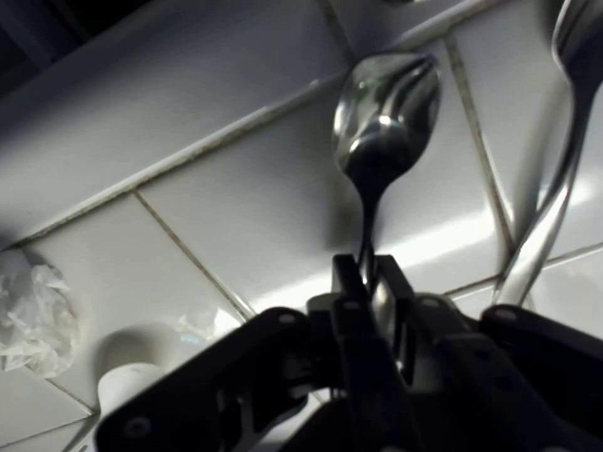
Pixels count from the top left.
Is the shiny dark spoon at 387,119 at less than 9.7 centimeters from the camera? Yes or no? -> No
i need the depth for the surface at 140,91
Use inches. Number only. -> 5.4
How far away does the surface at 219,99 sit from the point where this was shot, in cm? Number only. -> 14.0
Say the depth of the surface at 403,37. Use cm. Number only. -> 13.2
